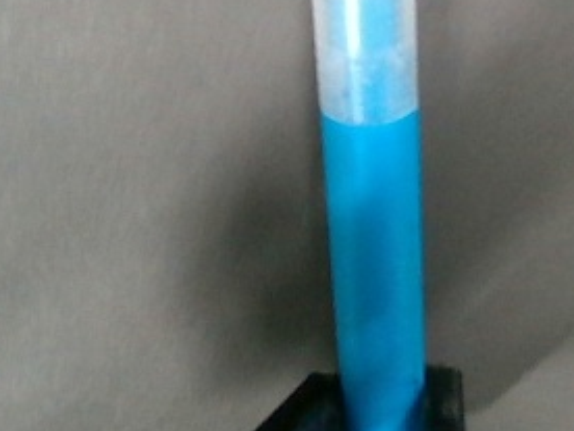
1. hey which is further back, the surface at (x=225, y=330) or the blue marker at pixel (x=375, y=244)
The surface at (x=225, y=330) is farther.
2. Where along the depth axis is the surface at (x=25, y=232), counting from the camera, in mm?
The depth is 144 mm.
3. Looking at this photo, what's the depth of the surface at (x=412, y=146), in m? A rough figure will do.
Approximately 0.12 m.
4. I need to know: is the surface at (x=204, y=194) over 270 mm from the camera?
No.
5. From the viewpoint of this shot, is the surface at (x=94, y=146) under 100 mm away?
No.
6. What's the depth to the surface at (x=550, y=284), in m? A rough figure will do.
Somewhere near 0.15 m.
